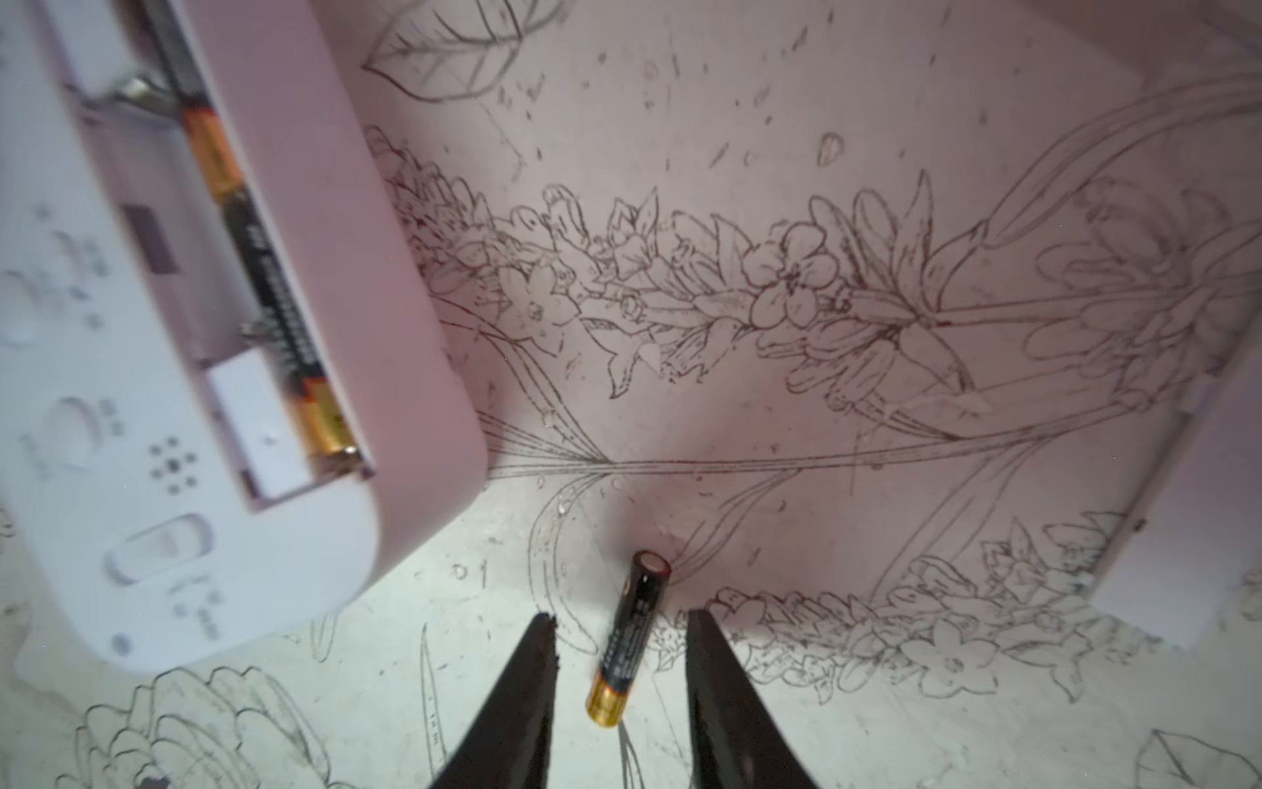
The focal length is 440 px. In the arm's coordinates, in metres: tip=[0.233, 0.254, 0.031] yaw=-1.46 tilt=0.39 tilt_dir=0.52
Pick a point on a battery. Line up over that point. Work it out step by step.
Battery: at (651, 568)
Spot straight below the gripper: (632, 595)
Error right in the image ≈ 0.004 m
Error up in the image ≈ 0.005 m
Image right, in the arm's axes = (cos(yaw), sin(yaw)) = (cos(-1.46), sin(-1.46)) = (0.111, -0.994)
Image up, in the arm's axes = (-sin(yaw), cos(yaw)) = (0.994, 0.111)
Move = error right × image right + error up × image up = 0.004 × (0.111, -0.994) + 0.005 × (0.994, 0.111) = (0.005, -0.003) m
New position = tip + move = (0.233, 0.254) + (0.005, -0.003) = (0.238, 0.251) m
Distance to move = √(0.005² + (-0.003)²) = 0.006 m
Lined up to begin with (within 0.02 m)? 0.006 < 0.02, so yes
